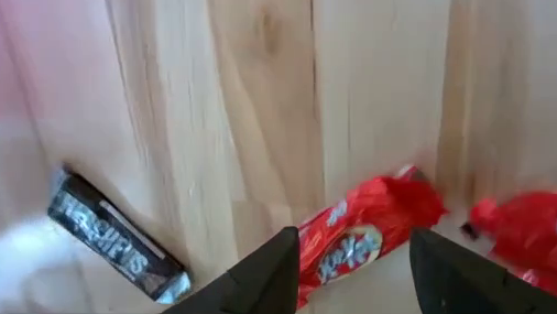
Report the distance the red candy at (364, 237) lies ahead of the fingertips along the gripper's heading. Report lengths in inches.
0.9 inches ahead.
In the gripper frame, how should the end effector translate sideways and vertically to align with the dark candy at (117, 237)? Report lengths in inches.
Move 4.4 inches left and 1.2 inches down.
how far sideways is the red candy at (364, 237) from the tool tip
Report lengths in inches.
From here, 0.2 inches right.
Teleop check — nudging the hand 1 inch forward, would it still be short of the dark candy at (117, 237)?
yep
